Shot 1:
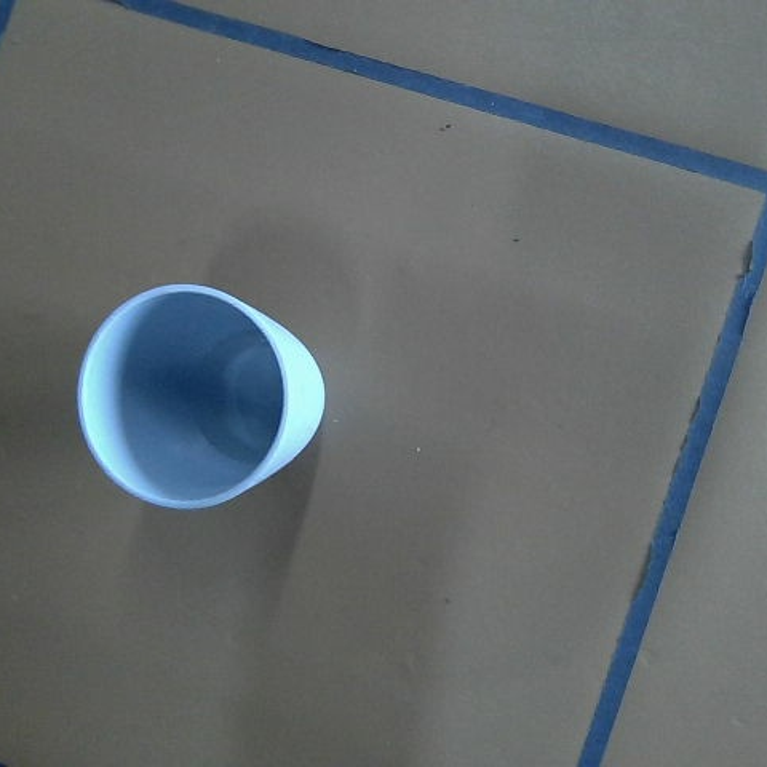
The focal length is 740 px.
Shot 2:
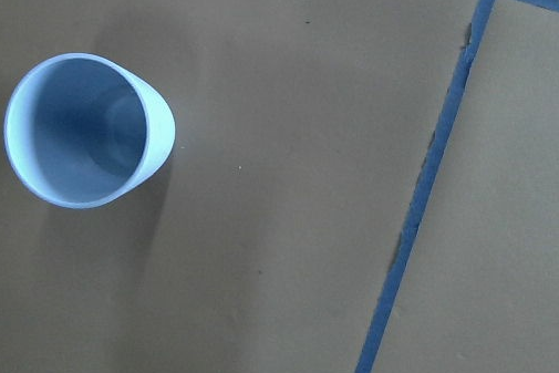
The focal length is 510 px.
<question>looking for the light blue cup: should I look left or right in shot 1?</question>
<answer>Left</answer>
